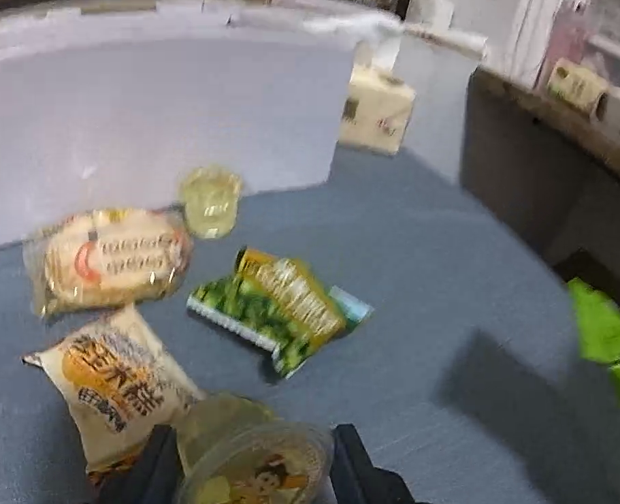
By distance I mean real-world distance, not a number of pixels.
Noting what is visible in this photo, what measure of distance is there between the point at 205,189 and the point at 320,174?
0.374ft

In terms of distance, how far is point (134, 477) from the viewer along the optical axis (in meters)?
0.083

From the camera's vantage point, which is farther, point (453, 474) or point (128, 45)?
point (128, 45)

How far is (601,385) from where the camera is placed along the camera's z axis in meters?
0.230

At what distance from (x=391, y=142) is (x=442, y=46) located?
35.5 cm

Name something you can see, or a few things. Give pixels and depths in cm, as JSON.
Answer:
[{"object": "green pea packet", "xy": [280, 308], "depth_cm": 17.1}, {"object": "jelly cup", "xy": [253, 479], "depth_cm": 9.9}, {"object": "white box", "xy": [127, 128], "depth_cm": 22.1}, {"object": "beige rice-cake pack", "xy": [120, 380], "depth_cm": 13.9}, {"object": "round cracker pack", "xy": [110, 261], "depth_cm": 18.9}]

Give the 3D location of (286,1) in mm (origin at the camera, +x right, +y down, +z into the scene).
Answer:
(-29, -512, 739)

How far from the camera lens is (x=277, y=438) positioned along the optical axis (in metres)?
0.102

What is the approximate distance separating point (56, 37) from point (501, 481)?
47.4 centimetres

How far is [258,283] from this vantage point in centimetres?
17.5

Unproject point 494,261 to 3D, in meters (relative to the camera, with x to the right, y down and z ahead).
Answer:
(0.149, 0.003, 0.316)

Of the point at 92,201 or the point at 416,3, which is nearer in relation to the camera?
the point at 92,201

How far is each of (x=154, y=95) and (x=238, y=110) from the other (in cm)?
5.8

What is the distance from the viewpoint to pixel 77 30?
0.318 m

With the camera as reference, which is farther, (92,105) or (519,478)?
(92,105)

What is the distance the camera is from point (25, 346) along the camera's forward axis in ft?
0.521

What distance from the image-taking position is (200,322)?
197 millimetres

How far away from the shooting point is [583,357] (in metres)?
0.248
